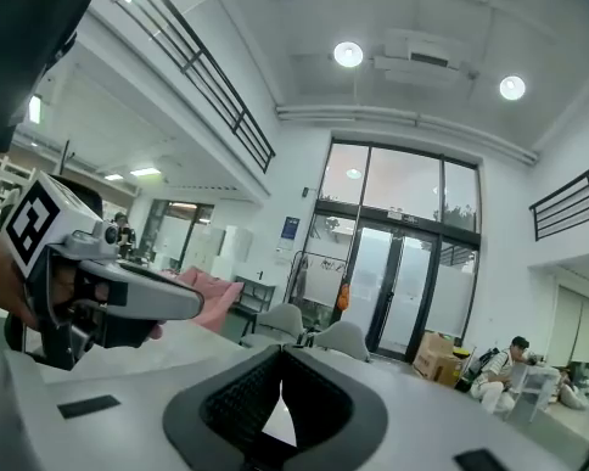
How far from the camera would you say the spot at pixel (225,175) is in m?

roughly 3.15 meters

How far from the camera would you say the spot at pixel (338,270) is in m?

roughly 3.41 meters

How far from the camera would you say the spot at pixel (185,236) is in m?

roughly 4.53 meters

